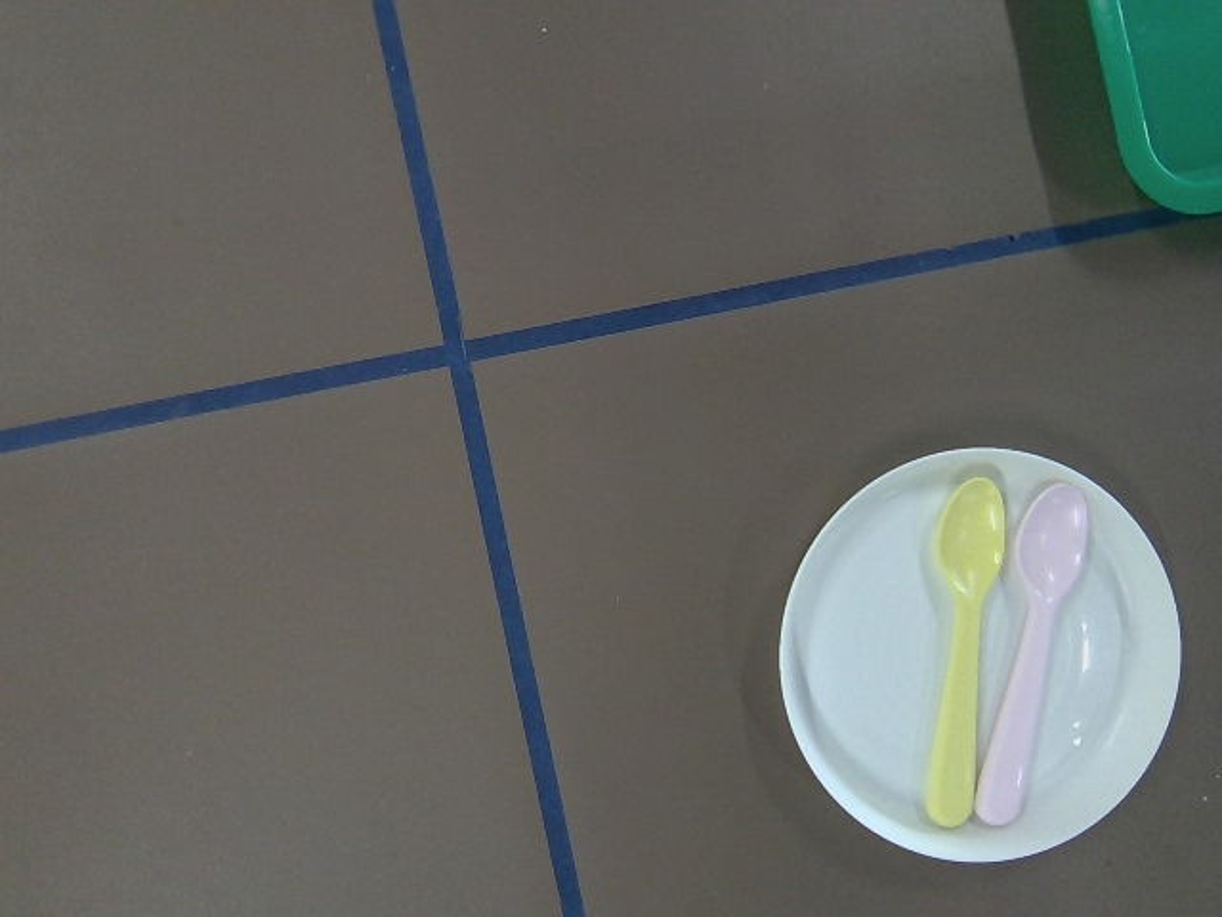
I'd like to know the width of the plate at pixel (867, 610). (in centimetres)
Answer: 19.0 cm
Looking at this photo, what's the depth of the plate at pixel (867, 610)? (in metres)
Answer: 0.408 m
